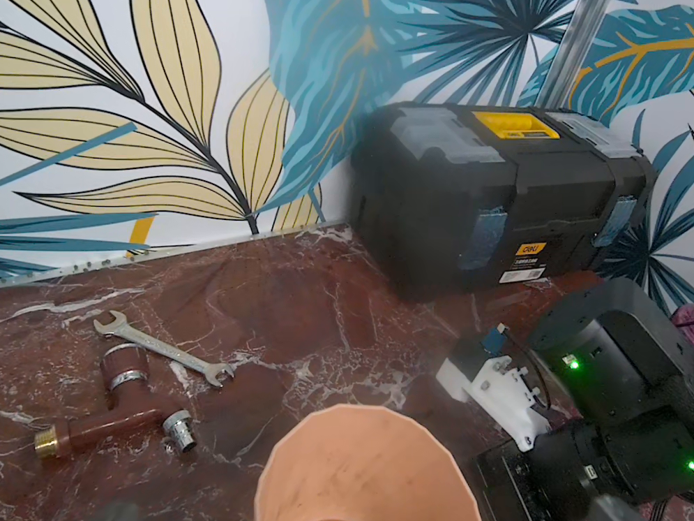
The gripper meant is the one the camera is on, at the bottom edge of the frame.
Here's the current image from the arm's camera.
Is the gripper more to the left than the metal wrench near [117, 329] is? True or false?
Answer:
False.
The metal wrench near [117, 329]: still ahead of the fingertips after they advance 20 centimeters in the direction they face? True or false?
Answer:
True.
